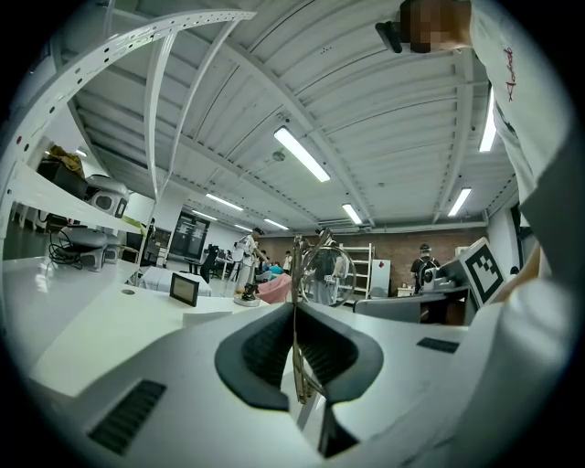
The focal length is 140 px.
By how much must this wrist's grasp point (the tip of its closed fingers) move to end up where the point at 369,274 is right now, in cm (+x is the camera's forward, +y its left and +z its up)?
(359.1, -234.3, -122.8)

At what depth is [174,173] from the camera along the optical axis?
3.14m

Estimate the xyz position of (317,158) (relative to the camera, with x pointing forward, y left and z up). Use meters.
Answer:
(2.270, -0.474, 1.315)

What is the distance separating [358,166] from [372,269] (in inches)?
117.31

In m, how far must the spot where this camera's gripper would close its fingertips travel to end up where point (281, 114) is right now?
2.20

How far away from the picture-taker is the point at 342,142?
1.82m

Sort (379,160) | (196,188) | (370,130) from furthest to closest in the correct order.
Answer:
(196,188), (379,160), (370,130)

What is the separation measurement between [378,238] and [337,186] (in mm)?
2678

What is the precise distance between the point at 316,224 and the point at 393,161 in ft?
11.04

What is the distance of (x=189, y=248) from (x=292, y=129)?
490.6 centimetres

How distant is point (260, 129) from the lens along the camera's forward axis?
182.1 centimetres

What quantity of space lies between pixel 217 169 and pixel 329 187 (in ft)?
8.99

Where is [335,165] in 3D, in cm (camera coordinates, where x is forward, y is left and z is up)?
(209.4, -74.1, 109.6)

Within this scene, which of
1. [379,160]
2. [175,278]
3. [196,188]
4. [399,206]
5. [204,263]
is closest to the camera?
[175,278]

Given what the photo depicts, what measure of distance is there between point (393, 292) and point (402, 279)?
19.20 inches

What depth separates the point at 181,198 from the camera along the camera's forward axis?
387.4cm

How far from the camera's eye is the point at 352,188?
2.61 m

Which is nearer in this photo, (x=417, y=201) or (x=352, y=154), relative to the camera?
(x=352, y=154)

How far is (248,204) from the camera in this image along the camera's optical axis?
15.670ft

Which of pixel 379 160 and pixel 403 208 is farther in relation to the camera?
pixel 403 208

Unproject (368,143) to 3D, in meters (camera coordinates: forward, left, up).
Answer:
(1.726, -1.183, 1.343)

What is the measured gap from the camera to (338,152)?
2.03 meters

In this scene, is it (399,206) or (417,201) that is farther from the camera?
(399,206)

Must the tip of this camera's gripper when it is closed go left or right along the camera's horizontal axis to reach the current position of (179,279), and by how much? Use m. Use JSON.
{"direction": "left", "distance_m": 0.496}

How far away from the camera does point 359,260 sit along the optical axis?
4.23 m

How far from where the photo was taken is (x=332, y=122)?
1529mm

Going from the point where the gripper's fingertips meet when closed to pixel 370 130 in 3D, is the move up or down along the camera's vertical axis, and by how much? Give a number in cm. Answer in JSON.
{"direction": "up", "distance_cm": 146.5}
